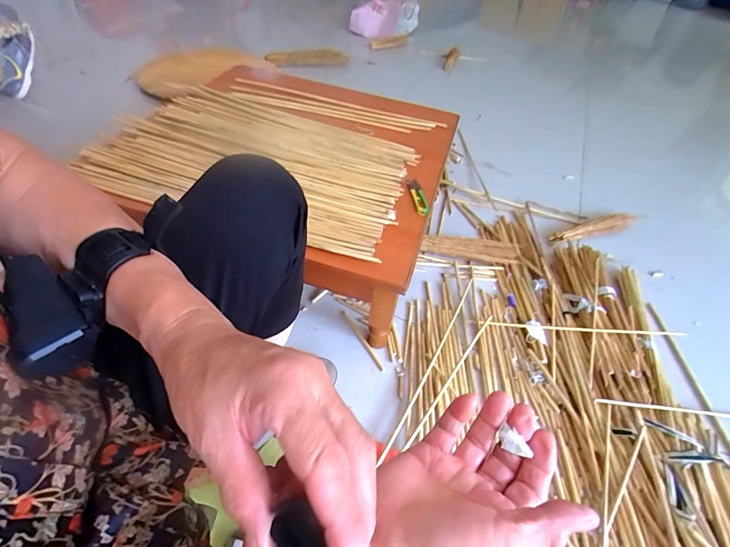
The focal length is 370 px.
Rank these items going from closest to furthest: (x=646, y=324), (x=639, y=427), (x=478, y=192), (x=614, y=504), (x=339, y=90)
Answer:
(x=614, y=504), (x=639, y=427), (x=646, y=324), (x=339, y=90), (x=478, y=192)

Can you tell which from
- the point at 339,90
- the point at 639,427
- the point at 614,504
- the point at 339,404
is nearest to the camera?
the point at 339,404

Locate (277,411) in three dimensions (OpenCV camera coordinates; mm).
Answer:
(-41, 65, 175)

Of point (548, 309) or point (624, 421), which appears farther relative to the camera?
point (548, 309)

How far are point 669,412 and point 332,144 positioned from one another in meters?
0.886

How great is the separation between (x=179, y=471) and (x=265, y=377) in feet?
0.548

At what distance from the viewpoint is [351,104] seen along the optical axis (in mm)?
994

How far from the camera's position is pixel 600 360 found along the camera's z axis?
78.1cm

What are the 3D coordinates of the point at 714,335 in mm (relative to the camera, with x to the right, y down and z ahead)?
(909, 160, 965)

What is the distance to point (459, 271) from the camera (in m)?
0.972

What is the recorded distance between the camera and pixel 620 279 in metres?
0.969

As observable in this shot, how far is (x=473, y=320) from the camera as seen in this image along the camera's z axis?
2.800 ft

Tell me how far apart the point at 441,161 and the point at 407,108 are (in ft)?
0.829

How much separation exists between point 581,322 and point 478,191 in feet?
1.765

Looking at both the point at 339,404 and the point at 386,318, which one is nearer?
the point at 339,404

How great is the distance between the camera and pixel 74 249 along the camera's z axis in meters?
0.261

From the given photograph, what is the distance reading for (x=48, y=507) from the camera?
7.64 inches

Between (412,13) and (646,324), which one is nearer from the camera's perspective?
(646,324)

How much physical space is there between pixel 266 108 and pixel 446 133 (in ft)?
1.564

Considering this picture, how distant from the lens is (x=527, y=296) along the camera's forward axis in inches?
36.37

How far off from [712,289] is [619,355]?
1.625 feet

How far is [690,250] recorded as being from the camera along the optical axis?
1470mm

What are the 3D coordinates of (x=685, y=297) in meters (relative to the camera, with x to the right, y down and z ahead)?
(0.887, 0.067, 1.027)
